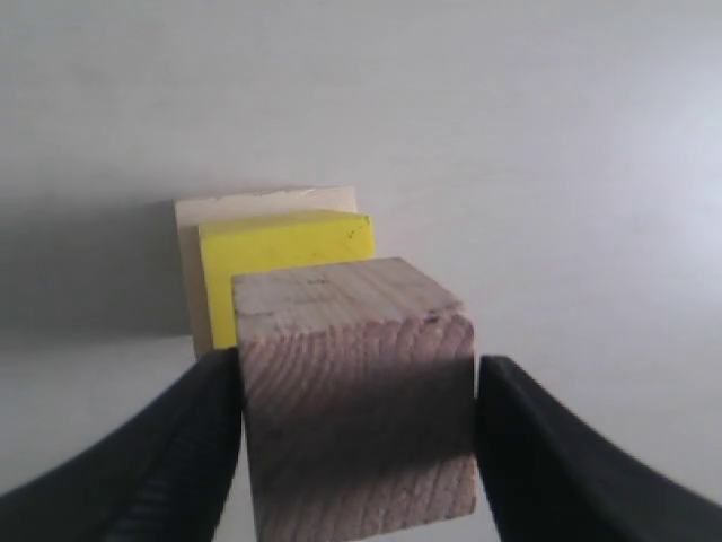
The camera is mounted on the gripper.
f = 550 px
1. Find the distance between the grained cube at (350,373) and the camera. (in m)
0.103 m or so.
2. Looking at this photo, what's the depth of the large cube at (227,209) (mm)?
Depth: 240 mm.
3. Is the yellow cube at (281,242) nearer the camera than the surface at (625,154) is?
yes
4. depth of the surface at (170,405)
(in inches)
The camera is 3.5 in from the surface at (170,405).
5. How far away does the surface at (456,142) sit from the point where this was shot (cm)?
Maybe 34.9 cm.
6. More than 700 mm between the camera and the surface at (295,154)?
no
